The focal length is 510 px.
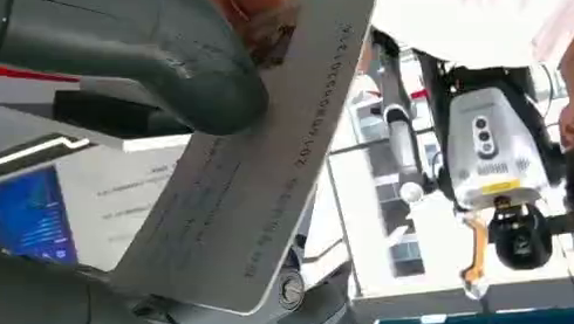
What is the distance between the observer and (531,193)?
1688 mm

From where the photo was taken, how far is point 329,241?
474.4 centimetres

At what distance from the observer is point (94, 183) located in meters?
5.498

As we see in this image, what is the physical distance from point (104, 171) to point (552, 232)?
4674mm

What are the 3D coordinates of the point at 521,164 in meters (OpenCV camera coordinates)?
(0.732, 0.008, 1.657)

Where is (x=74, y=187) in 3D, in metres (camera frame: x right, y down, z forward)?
(-2.404, 0.290, 5.529)

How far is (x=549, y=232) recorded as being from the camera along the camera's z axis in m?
1.807

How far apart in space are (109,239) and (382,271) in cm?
306.8

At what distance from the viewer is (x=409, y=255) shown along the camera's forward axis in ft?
14.319

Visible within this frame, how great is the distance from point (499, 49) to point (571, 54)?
84 mm

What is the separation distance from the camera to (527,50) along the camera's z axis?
27.96 inches

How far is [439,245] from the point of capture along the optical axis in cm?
427.7

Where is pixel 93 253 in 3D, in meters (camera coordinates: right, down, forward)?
(-2.222, 1.046, 5.604)

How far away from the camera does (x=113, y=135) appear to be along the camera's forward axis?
735 millimetres

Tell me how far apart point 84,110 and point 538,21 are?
716mm

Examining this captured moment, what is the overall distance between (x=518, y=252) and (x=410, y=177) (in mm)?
440

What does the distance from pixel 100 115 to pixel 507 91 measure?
52.76 inches

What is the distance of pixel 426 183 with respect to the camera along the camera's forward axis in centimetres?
188.8
